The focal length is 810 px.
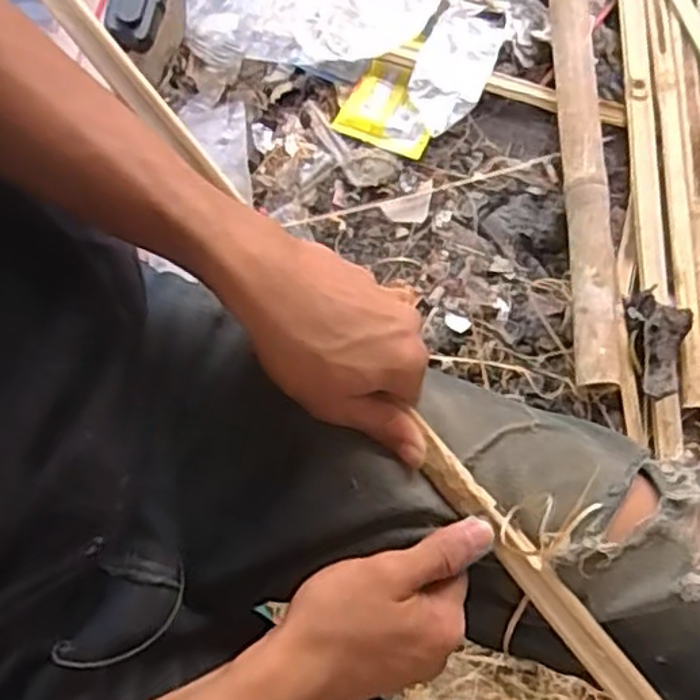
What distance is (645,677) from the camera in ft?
1.427

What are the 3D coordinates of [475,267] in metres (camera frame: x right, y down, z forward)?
(0.131, -0.086, 0.834)

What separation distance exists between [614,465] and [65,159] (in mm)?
334

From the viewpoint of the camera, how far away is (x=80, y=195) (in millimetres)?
408

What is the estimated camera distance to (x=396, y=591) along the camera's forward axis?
404 millimetres

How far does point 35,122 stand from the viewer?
394 mm

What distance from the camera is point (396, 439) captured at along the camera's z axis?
445 mm

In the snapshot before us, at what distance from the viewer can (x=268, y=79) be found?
0.883 metres

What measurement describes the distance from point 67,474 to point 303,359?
0.129 meters

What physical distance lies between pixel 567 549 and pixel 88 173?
1.028 ft

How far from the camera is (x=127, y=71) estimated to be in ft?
1.590

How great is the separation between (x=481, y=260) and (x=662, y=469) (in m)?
0.416

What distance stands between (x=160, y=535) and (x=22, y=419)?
97mm

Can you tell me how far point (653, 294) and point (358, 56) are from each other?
0.393 metres

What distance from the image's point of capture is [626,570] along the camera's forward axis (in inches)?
16.97

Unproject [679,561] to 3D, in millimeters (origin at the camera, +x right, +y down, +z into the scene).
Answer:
(175, 112, 428)

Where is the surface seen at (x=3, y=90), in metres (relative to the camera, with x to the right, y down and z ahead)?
(-0.164, -0.124, 0.389)

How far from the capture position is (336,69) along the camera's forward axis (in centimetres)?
88.0
